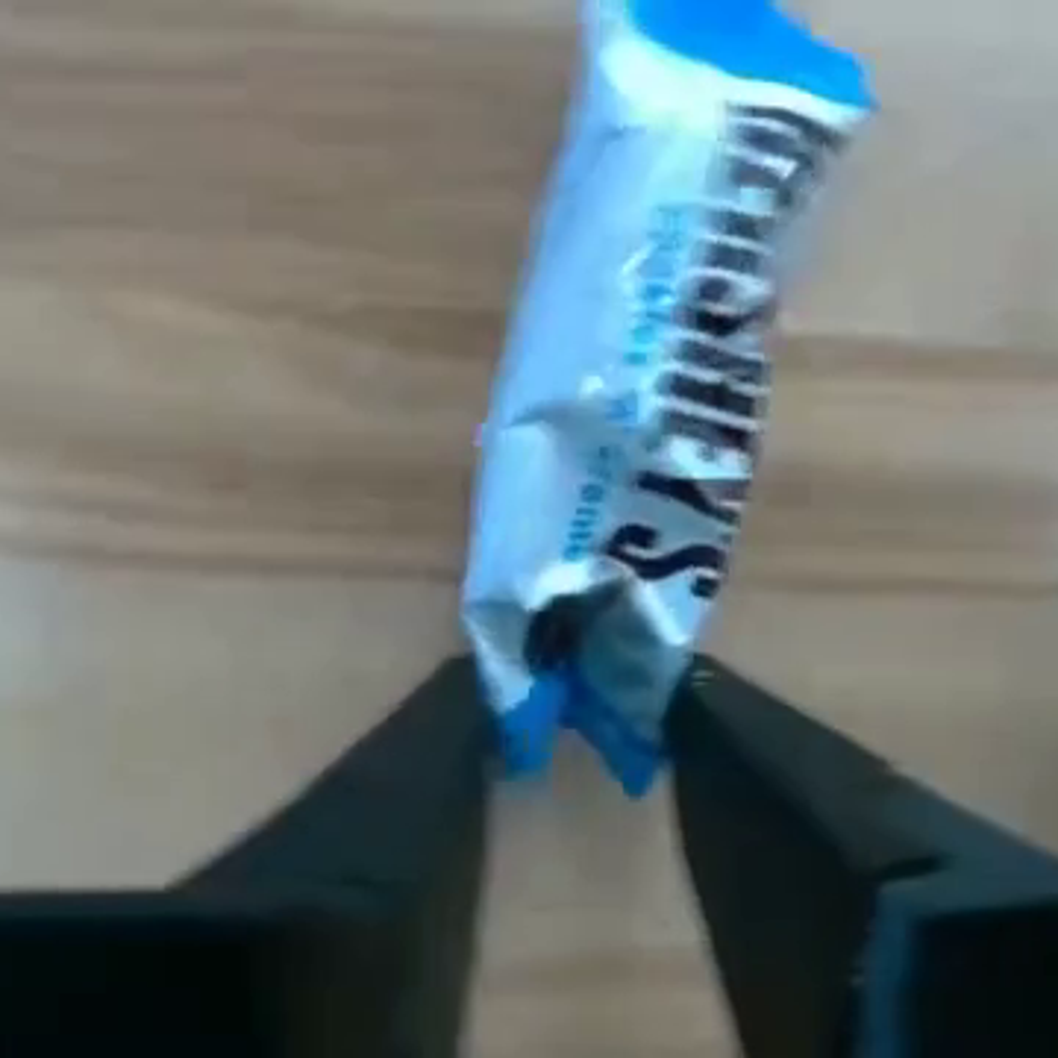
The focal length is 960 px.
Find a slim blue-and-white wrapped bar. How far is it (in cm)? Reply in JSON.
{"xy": [659, 412], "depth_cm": 8.8}
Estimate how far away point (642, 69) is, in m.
0.087
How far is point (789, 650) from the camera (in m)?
0.121
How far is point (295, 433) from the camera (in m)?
0.112
